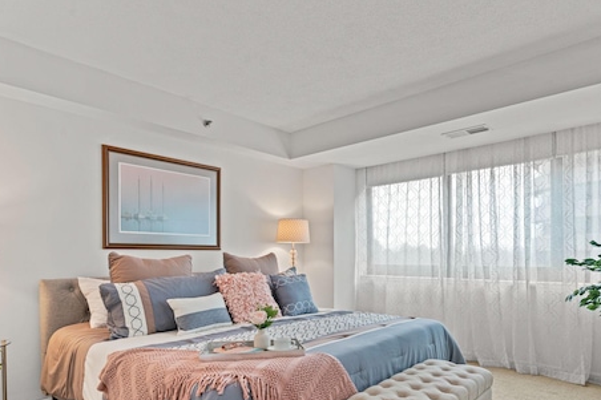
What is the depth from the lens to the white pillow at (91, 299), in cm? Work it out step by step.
Edge pixels: (95, 278), (91, 327)
Physical span parallel to the image plane ~ 37.1 cm
Span in pixels = sqrt((95 - 91)**2 + (327 - 278)**2) = 49 px
Focal length ~ 410 px
Depth = focal length * physical span / span in pixels = 410 * 37.1 / 49 = 310.4 cm
